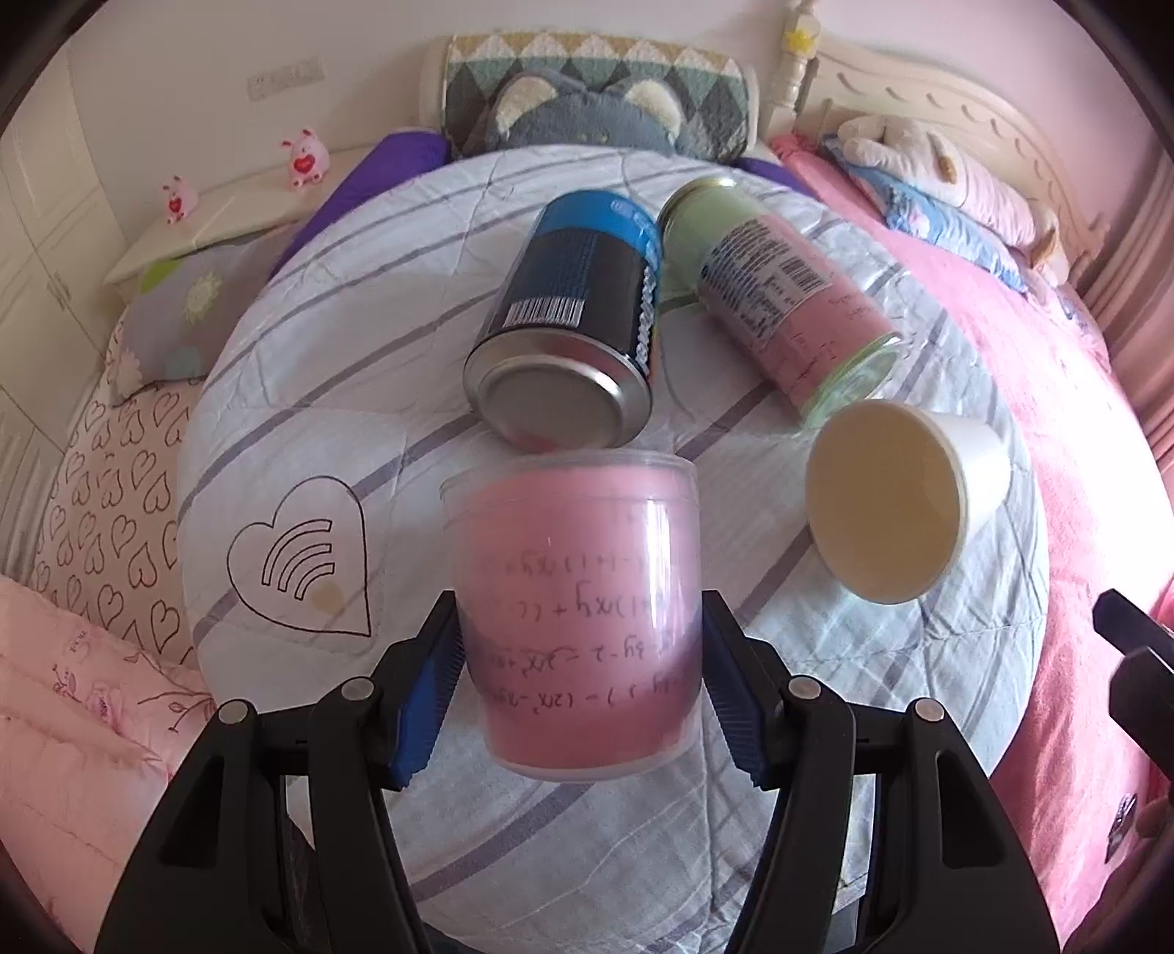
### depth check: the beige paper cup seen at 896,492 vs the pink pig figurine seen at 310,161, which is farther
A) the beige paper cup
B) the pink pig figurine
B) the pink pig figurine

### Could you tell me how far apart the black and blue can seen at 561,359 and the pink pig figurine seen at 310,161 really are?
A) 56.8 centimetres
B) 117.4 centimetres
B) 117.4 centimetres

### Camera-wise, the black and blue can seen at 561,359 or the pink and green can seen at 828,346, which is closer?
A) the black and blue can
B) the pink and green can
A) the black and blue can

